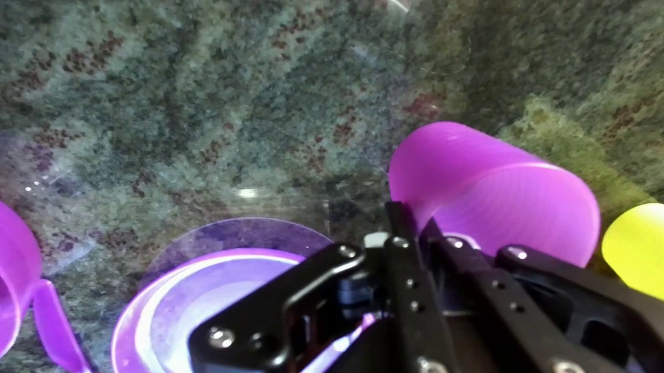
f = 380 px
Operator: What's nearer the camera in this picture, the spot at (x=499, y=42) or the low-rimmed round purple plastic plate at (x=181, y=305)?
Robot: the spot at (x=499, y=42)
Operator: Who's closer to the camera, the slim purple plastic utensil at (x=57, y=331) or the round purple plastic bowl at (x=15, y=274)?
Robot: the round purple plastic bowl
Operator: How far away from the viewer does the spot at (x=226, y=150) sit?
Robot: 22.6 cm
